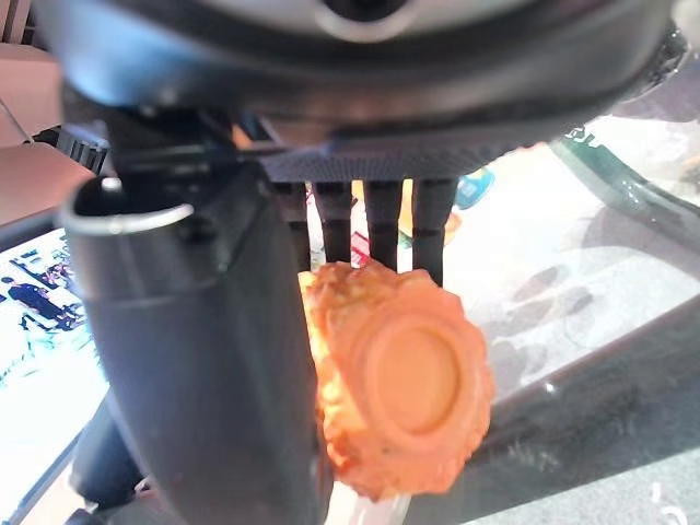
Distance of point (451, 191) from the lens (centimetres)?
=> 11.6
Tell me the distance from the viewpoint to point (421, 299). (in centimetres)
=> 11.1
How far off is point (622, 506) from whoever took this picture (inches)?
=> 6.4
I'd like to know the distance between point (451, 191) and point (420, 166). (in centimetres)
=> 5.3
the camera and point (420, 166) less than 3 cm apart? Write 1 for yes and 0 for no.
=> 0
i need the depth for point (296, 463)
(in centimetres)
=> 7.2
